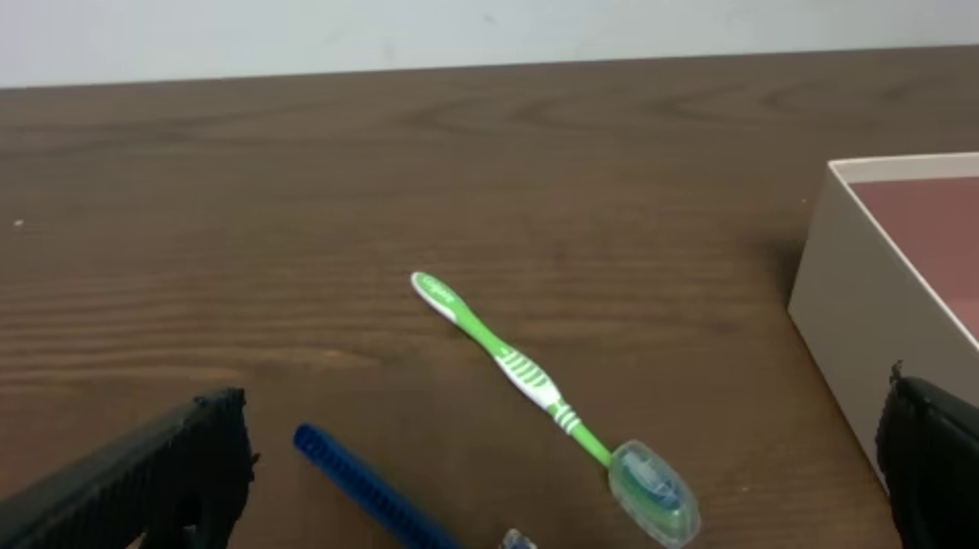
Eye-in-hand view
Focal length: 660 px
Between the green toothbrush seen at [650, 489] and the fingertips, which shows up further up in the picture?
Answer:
the fingertips
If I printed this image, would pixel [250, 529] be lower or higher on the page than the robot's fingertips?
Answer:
lower
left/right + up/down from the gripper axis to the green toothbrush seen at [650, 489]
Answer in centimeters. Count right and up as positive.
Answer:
(+3.6, -13.0)
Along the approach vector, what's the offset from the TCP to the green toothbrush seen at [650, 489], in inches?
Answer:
3.7
